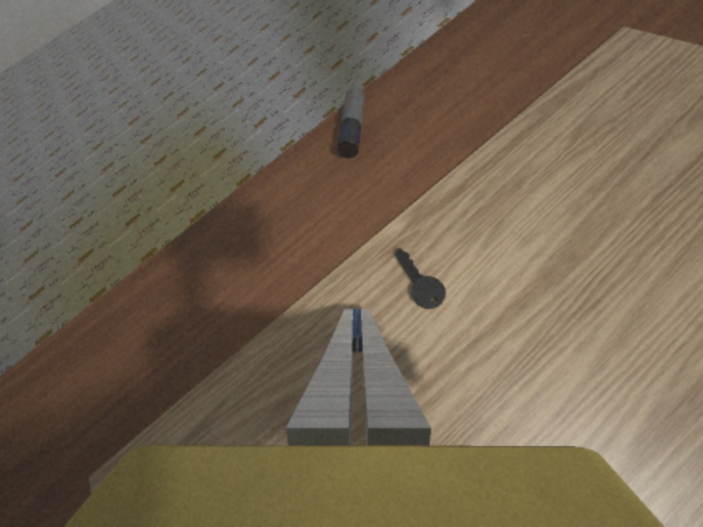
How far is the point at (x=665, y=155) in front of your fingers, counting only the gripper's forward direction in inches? 1.6 inches
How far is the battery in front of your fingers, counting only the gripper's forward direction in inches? 3.8 inches
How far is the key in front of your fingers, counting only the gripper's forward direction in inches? 0.4 inches
